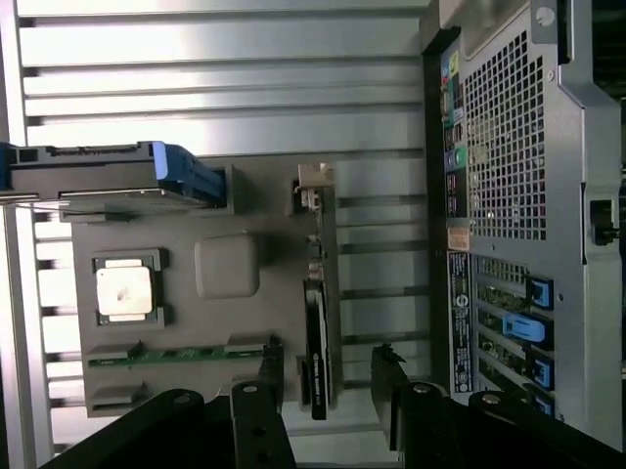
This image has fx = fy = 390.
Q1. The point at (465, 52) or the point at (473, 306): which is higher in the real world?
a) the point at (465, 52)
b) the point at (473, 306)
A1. a) the point at (465, 52)

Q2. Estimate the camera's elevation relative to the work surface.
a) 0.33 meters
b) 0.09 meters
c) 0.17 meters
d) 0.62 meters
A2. a) 0.33 meters

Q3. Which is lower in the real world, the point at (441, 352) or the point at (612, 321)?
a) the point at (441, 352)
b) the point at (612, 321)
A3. a) the point at (441, 352)

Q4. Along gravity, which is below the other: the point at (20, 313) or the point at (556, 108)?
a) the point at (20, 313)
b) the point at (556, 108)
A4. a) the point at (20, 313)

